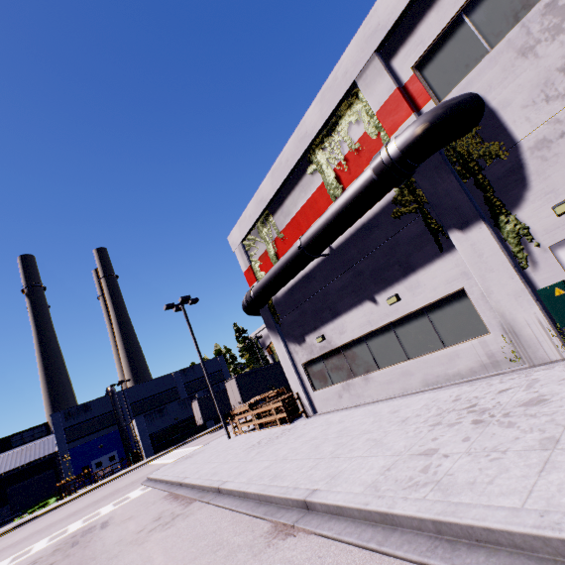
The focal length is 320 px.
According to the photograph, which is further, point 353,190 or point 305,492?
point 353,190

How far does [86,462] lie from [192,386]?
53.9 feet

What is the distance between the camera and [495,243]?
8.05 m

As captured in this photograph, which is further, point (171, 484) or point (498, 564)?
point (171, 484)

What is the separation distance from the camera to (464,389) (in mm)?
8141

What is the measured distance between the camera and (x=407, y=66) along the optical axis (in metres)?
9.31

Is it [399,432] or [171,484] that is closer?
[399,432]

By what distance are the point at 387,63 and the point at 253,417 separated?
17.9 meters

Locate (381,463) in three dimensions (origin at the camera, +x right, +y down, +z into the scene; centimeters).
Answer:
(188, 343, 587)

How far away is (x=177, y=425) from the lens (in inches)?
1635

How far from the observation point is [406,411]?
8.46 m

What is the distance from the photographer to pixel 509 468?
12.8 feet

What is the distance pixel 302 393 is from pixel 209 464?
5344mm

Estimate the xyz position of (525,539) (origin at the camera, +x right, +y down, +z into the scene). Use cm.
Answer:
(229, 241, 285)

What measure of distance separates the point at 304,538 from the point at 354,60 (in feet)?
41.6

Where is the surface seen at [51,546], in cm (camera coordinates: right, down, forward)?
(-985, 1129, 1363)

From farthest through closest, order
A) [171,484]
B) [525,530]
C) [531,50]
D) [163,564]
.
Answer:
[171,484] → [531,50] → [163,564] → [525,530]

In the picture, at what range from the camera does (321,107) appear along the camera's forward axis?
1179 cm

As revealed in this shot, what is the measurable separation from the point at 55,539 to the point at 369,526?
17839 mm

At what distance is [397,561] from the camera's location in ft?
11.8

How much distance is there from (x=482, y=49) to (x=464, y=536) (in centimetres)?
1020

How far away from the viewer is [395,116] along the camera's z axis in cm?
965

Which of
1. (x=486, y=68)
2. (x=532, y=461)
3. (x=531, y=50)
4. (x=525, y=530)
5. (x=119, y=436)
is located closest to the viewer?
(x=525, y=530)
